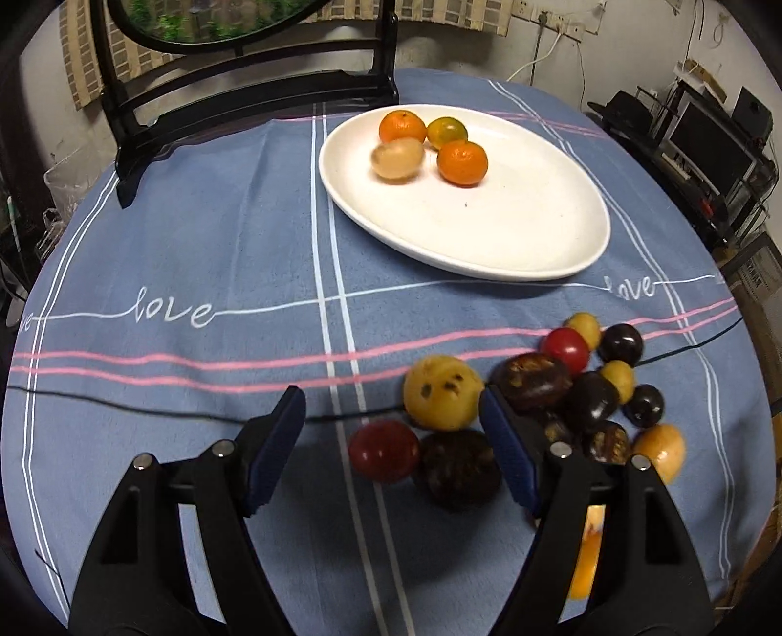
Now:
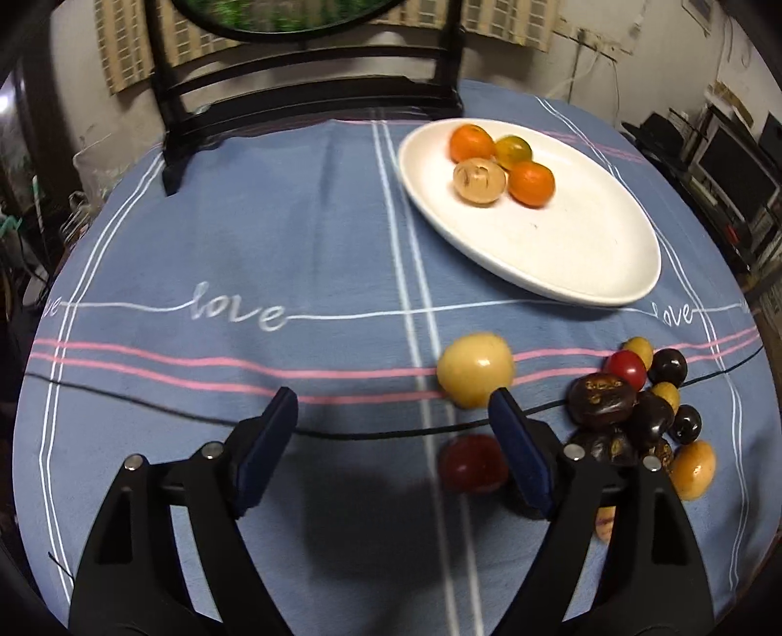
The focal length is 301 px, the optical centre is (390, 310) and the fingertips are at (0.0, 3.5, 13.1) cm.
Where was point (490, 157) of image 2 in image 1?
[422, 141]
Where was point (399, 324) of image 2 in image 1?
[314, 312]
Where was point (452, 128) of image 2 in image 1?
[383, 116]
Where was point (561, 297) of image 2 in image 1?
[490, 276]
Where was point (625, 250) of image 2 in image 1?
[571, 222]
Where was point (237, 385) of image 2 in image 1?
[169, 378]
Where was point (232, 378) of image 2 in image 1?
[165, 372]
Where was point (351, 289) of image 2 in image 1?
[271, 282]
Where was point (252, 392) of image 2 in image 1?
[180, 383]
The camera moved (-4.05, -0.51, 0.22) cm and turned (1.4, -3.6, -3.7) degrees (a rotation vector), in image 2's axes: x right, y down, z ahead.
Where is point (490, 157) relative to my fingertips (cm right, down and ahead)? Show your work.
Same point in image 1: (422, 141)
Lens distortion: too large to triangulate
Estimated depth: about 25.1 cm
Right of the camera: about 9.6 cm
Down from the camera: about -14.6 cm
From the fingertips = (right, down, depth) - fingertips = (9.6, -14.6, 25.1) - (0.0, 3.5, 13.1) = (9.6, -18.1, 12.0) cm
Would closing now pinch that exact spot? no
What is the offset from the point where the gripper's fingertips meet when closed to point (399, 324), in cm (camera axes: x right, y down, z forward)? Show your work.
Same point in image 1: (314, 312)
Lens distortion: small
Corrected for the turn = (314, 312) rotated by (-1.4, 3.6, 3.7) degrees = (334, 315)
Parallax in x = 334 - 399 = -65 px
Pixels from centre = 334 - 390 = -56 px
Depth = (focal length * move right - pixels from centre * move ahead) / parallax = (301 * (-4.05) - (-56) * 0.22) / (-65) = (-1219.05 - (-12.32)) / (-65) = -1206.73 / (-65) = 18.6 cm
Right of the camera = (x - centre x) * depth / focal length = (399 - 390) * 18.6 / 301 = 0.6 cm
Down from the camera = (y - centre y) * depth / focal length = (324 - 310) * 18.6 / 301 = 0.9 cm
From the fingertips = (right, down, depth) - fingertips = (0.6, 0.9, 18.6) - (0.0, 3.5, 13.1) = (0.6, -2.6, 5.5) cm
Would closing now pinch that exact spot? no
